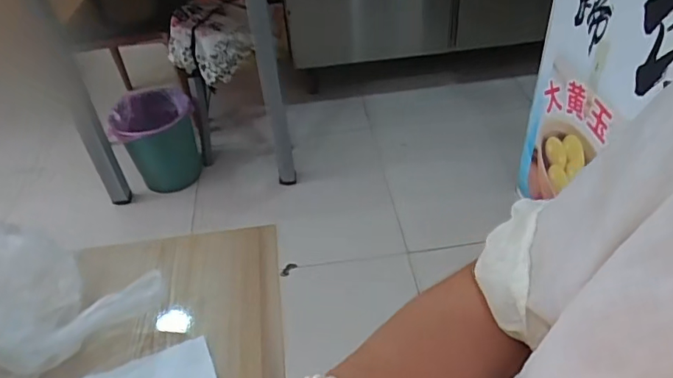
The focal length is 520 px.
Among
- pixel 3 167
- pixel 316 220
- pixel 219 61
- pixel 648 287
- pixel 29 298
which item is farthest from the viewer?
pixel 3 167

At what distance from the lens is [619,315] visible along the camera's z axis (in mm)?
214

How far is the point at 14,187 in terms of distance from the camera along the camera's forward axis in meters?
1.848

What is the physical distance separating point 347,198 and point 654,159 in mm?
1455

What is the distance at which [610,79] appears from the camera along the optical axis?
1.024m

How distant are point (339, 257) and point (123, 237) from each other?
26.35 inches

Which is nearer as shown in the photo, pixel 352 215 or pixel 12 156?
pixel 352 215

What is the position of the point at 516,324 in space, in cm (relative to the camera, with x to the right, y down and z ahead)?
(10.6, 8.0, 30.3)

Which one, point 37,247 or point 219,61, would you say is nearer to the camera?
point 37,247

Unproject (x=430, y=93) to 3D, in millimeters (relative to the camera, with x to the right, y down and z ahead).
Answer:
(373, -379, 2054)

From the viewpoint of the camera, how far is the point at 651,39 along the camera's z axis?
879mm

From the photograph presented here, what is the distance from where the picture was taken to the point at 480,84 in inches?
80.39

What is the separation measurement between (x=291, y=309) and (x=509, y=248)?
1141mm

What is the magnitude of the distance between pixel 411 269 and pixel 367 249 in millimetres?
329

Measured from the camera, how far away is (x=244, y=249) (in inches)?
16.48

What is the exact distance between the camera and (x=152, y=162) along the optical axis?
1547 millimetres

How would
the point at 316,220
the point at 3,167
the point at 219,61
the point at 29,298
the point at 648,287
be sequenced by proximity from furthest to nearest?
1. the point at 3,167
2. the point at 316,220
3. the point at 219,61
4. the point at 29,298
5. the point at 648,287

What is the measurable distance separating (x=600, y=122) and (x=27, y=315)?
1.070 metres

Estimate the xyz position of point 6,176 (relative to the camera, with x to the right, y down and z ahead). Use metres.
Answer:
(-1.180, -0.043, 1.845)

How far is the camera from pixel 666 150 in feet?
0.710

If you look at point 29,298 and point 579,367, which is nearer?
point 579,367

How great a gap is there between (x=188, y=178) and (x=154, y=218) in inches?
6.42

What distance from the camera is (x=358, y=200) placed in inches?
66.35
